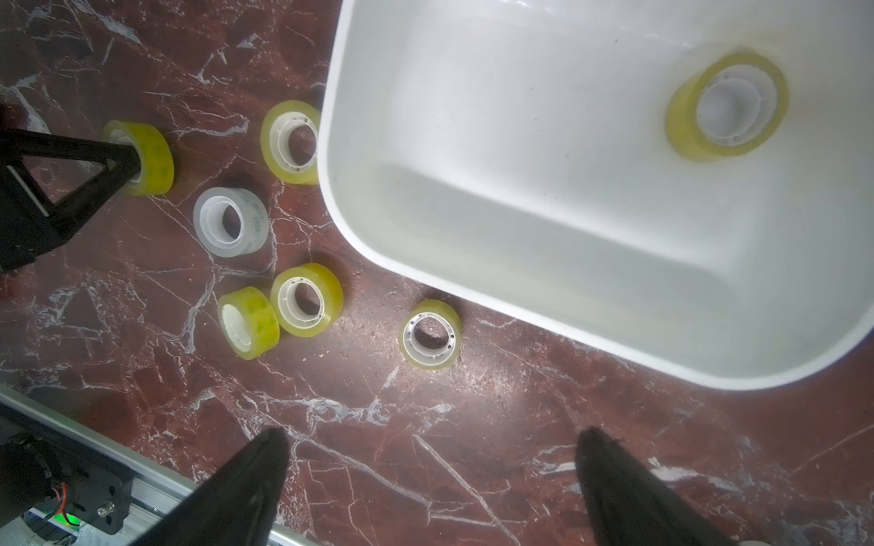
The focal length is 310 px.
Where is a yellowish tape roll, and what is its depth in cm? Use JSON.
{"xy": [726, 108], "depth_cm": 16.7}
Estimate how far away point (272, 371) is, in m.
0.254
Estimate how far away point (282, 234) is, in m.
0.232
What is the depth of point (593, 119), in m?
0.180
